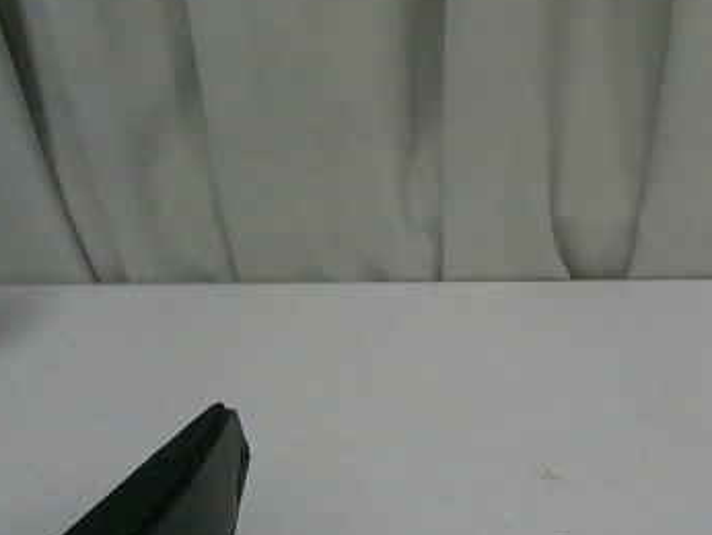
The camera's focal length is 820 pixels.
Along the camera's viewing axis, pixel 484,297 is 54.8 cm out.
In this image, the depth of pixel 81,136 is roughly 51.9 cm.
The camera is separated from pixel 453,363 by 50.0 cm.
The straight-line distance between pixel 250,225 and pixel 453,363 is 15.9 cm.
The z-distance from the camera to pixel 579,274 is 55.3 cm.
